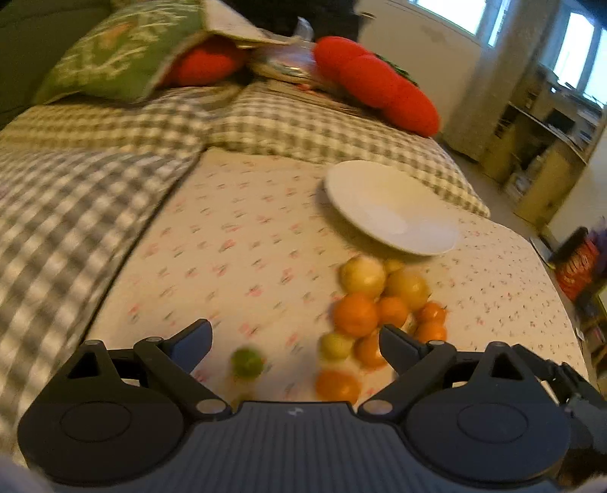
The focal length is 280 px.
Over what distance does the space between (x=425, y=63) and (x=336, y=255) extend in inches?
93.83

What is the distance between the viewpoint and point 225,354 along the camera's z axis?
231 mm

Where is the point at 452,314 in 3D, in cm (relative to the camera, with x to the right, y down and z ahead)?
(20.2, 7.0, 31.5)

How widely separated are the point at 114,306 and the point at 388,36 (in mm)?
2487

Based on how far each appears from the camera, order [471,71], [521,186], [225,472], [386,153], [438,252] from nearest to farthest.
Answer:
[225,472] < [438,252] < [386,153] < [521,186] < [471,71]

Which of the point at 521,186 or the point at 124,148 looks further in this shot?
the point at 521,186

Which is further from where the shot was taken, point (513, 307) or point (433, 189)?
point (433, 189)

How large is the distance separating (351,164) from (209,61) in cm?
38.1

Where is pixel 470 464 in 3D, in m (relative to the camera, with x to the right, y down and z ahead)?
(0.034, 0.039, 0.035)

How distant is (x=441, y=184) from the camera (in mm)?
505

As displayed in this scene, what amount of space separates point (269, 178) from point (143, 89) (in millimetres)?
268

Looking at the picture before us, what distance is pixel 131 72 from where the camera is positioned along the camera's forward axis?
1.077 ft

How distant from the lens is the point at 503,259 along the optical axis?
452mm

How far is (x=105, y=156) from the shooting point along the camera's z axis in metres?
0.294

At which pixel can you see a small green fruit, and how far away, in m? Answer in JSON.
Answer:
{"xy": [247, 362], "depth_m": 0.211}

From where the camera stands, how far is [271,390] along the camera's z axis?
21.8cm

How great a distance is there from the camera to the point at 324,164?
1.569 ft

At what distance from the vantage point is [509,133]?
1681 millimetres
